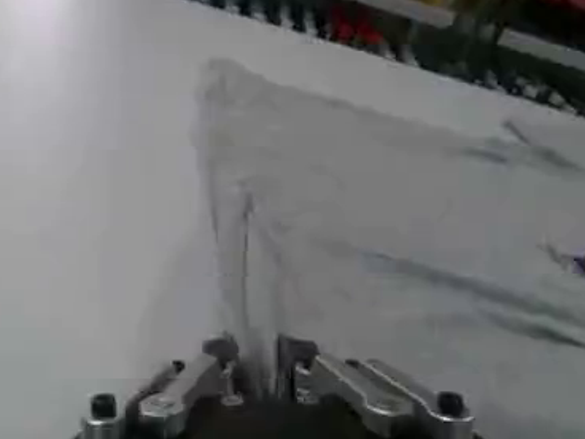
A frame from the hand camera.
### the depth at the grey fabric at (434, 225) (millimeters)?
Its depth is about 390 millimeters.

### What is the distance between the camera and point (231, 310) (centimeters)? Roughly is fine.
Its depth is about 25 centimeters.

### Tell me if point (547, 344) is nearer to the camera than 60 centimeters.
Yes.

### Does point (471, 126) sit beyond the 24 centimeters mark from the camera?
Yes.

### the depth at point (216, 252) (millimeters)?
Approximately 286 millimeters.

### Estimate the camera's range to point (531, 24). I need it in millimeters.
Roughly 1448 millimeters.

